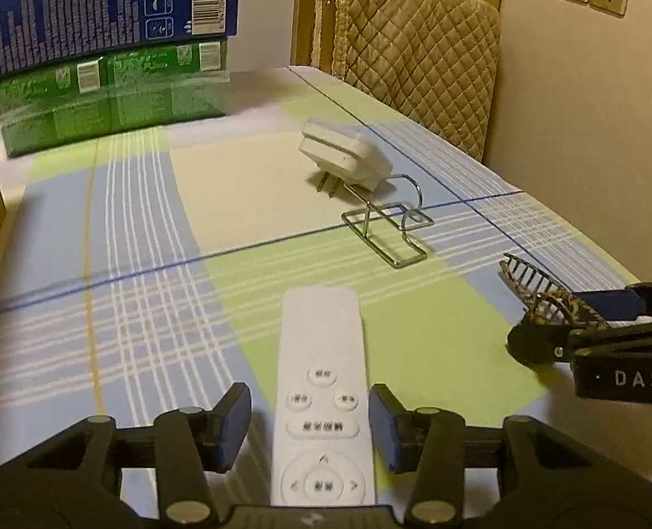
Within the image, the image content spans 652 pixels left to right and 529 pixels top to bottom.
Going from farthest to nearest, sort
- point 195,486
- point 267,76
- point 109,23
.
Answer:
point 267,76, point 109,23, point 195,486

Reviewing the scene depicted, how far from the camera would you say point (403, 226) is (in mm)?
304

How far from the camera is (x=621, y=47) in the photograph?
572 millimetres

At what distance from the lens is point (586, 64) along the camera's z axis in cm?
65.6

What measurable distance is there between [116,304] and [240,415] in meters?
0.134

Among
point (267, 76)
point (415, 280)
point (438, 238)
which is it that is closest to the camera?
point (415, 280)

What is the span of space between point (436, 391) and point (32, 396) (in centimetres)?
20.3

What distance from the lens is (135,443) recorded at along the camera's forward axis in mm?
89

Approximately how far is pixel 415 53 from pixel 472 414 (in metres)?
0.687

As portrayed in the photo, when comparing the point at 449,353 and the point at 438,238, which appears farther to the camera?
the point at 438,238

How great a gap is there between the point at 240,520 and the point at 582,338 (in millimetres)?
156

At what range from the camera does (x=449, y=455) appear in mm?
77

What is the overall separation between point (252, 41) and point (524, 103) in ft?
1.969

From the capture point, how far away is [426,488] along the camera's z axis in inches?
2.57

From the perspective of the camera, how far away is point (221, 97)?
0.437 m

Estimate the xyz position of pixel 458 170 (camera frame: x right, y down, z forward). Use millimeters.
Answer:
(132, -94, 399)

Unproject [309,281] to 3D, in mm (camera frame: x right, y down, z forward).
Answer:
(-10, 10, 250)

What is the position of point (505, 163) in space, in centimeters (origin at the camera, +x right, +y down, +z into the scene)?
(43.0, -24.7, 92.4)

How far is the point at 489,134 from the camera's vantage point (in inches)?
37.10

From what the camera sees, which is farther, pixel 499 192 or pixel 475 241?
pixel 499 192

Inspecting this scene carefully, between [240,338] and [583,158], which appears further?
[583,158]

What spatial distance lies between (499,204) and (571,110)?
58.0cm

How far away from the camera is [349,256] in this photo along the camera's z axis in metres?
0.273
